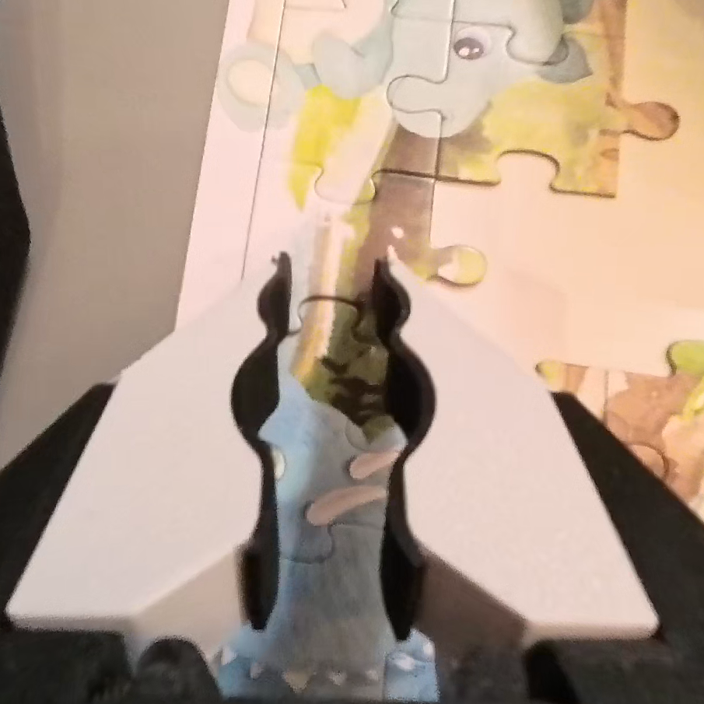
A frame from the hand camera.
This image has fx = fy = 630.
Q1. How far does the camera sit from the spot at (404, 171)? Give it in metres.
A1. 0.166 metres

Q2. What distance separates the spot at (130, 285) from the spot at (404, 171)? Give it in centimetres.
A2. 7.9 centimetres

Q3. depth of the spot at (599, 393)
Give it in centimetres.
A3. 15.9 centimetres

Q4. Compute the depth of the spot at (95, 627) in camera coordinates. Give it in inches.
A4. 2.5 inches

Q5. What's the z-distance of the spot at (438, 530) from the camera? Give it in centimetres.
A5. 7.4 centimetres

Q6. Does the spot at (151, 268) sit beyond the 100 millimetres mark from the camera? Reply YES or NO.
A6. YES

